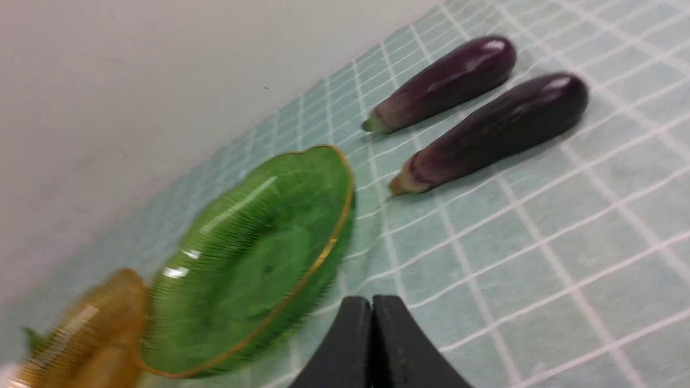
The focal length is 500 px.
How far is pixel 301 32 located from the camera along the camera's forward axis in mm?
760

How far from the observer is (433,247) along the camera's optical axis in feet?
1.174

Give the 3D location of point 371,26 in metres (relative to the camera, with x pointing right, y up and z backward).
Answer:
(0.040, 0.250, -0.762)

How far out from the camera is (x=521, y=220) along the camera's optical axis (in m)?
0.327

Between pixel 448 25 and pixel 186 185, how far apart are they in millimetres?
465

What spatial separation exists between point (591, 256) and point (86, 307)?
0.559 metres

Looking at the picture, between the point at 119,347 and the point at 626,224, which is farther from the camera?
the point at 119,347

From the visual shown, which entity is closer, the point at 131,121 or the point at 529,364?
the point at 529,364

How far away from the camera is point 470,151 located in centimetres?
37.7

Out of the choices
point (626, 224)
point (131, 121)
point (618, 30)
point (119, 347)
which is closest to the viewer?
point (626, 224)

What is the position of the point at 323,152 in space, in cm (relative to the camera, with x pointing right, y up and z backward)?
(-2.1, 4.1, -49.5)

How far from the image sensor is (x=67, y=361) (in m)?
0.599

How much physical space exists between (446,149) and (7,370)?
2.438ft

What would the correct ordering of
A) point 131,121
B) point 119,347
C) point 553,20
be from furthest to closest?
point 131,121, point 119,347, point 553,20

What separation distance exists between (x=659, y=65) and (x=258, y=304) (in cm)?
36.9

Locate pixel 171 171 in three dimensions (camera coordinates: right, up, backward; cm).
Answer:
(-29.9, 3.8, -88.0)

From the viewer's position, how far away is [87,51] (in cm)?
75.5

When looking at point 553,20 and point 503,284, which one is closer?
point 503,284

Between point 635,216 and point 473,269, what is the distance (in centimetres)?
9.6

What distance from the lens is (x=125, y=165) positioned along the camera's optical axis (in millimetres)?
867

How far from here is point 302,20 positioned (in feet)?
2.462

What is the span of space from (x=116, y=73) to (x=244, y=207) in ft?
1.271

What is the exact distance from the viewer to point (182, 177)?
86.0cm
